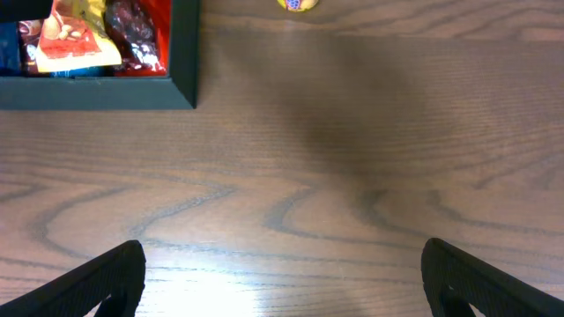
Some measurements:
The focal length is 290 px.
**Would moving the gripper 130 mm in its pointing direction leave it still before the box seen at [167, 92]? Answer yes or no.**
Yes.

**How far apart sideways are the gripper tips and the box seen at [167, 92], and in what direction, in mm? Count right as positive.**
-102

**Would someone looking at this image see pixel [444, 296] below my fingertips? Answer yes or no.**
Yes.

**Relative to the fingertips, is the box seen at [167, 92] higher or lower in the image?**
Higher.

